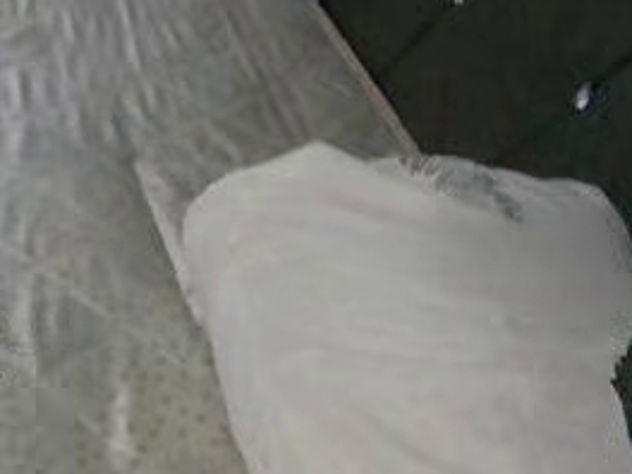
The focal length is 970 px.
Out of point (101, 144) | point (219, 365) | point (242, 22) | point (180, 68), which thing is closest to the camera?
point (219, 365)

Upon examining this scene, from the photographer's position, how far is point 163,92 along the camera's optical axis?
1058 millimetres

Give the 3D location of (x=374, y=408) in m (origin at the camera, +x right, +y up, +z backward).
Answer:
(0.030, -0.091, -0.518)

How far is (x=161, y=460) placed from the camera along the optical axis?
615mm

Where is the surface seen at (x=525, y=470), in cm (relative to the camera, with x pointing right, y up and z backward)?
(9.8, -11.1, -46.6)

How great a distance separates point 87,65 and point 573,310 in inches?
26.36

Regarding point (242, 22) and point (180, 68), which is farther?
point (242, 22)

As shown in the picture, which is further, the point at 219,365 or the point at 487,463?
the point at 219,365

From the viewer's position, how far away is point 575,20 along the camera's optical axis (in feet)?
2.804

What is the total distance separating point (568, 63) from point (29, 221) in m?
0.471

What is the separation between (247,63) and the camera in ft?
3.839

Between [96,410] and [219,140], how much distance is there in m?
0.428

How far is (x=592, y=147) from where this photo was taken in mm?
819

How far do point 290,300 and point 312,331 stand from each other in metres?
0.042

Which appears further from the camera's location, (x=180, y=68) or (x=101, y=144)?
(x=180, y=68)

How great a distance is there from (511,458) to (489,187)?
26.6cm

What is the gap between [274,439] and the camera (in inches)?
21.83

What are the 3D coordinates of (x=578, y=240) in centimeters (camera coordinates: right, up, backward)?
(17.2, -0.4, -66.6)

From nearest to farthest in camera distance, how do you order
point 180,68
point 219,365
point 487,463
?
point 487,463 < point 219,365 < point 180,68

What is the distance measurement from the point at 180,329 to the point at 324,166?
0.535 feet

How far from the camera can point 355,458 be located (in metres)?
0.501

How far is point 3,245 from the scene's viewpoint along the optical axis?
758 mm

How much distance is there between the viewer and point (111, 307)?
731 millimetres
